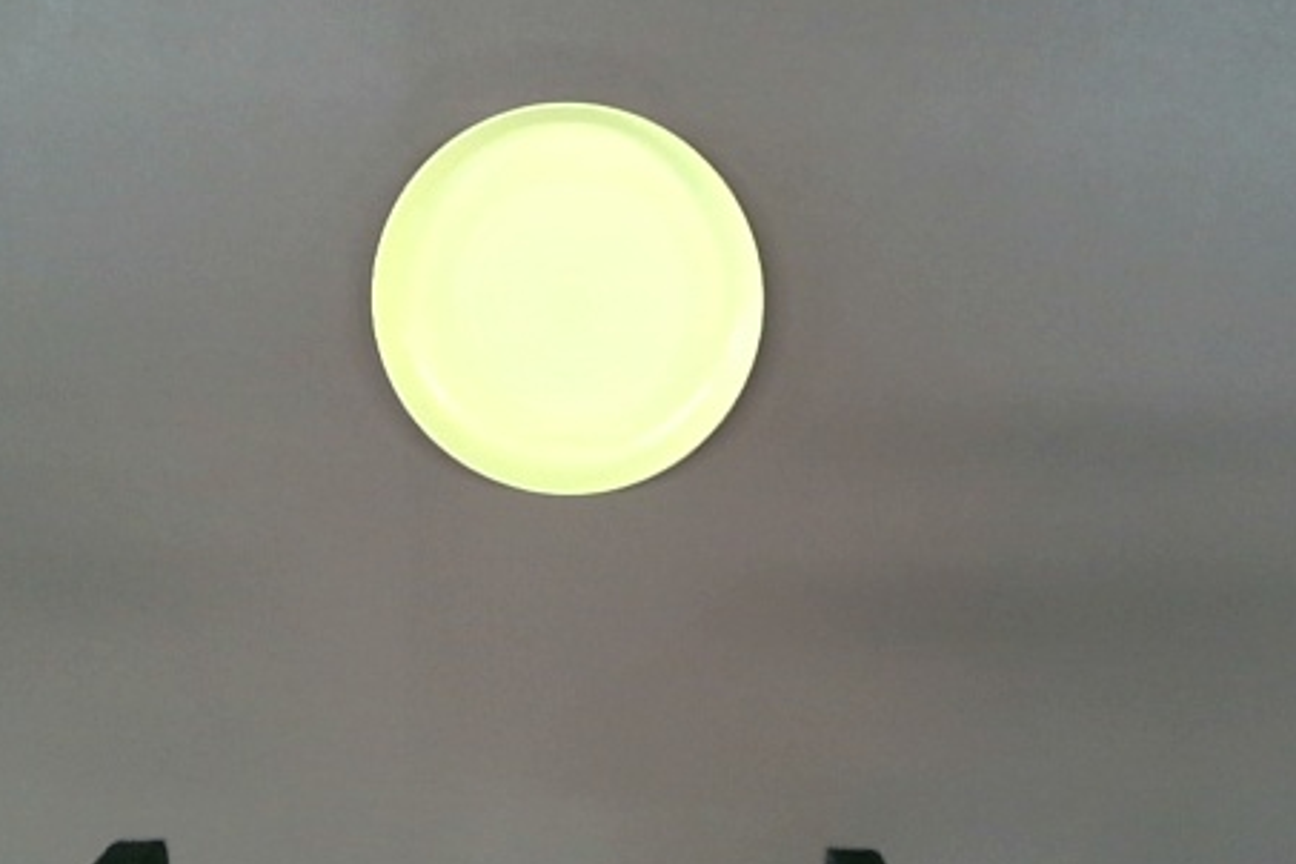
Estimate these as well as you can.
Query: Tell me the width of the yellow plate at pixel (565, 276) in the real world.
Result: 18.5 centimetres
